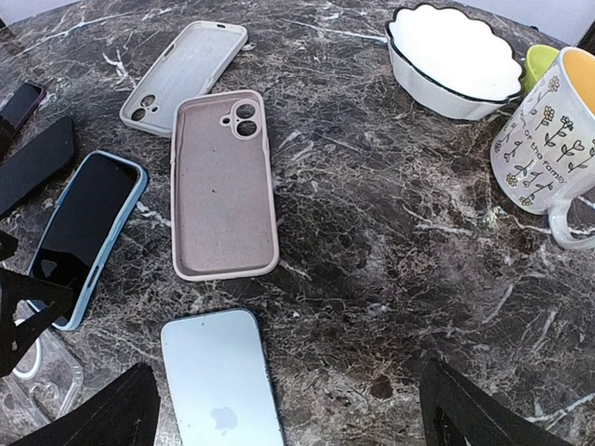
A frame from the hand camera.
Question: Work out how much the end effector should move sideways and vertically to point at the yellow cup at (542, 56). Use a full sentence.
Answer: Move the gripper 0.259 metres to the right and 0.147 metres up.

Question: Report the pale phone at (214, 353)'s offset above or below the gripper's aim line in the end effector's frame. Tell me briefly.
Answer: You'd move 0.075 metres down.

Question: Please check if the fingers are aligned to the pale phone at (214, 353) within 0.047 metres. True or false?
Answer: false

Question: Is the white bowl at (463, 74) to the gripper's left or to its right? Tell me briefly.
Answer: That's right.

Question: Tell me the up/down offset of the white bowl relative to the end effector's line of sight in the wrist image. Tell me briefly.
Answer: You need 0.109 metres up.

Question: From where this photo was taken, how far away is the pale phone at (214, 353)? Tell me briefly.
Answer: About 0.196 metres.

